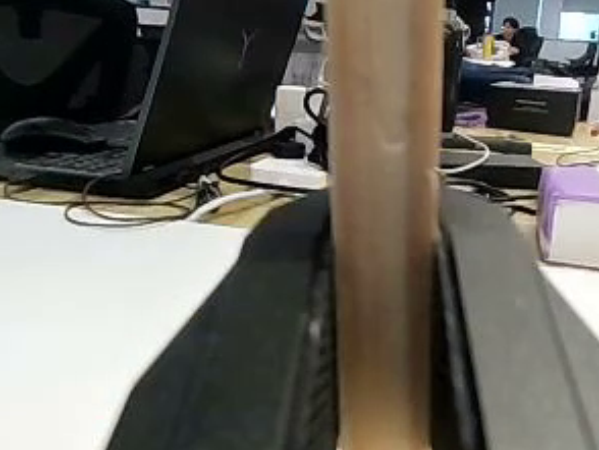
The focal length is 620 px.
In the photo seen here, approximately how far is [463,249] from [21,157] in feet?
2.35

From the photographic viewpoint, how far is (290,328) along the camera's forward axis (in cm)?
6.8

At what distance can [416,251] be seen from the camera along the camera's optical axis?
0.250 ft

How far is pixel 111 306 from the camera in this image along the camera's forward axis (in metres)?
0.40

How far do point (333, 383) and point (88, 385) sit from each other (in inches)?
10.47

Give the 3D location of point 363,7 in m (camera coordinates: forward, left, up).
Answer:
(0.068, -0.007, 0.025)

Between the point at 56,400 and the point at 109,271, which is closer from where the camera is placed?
the point at 56,400

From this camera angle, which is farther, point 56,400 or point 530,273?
point 56,400

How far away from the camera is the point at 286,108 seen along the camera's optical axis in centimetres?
77.7

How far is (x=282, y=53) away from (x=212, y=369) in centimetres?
83.3

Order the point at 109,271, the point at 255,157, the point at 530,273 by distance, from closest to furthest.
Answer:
the point at 530,273 < the point at 109,271 < the point at 255,157

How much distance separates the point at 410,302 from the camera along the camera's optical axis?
7.9 cm

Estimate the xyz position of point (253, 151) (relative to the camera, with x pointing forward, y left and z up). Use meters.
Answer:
(0.825, 0.059, 0.098)

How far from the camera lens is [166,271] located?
448mm

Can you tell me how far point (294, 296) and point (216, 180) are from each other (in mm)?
642

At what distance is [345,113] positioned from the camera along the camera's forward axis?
0.07 meters

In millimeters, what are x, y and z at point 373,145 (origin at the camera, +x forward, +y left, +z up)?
(73, -9, 9)

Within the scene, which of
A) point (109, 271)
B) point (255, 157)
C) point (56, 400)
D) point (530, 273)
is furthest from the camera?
point (255, 157)

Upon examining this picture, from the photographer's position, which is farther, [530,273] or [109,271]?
[109,271]

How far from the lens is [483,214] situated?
0.08m

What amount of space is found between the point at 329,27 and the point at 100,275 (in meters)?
0.40

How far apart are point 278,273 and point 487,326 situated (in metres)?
0.03

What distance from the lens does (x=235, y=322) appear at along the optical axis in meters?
0.07
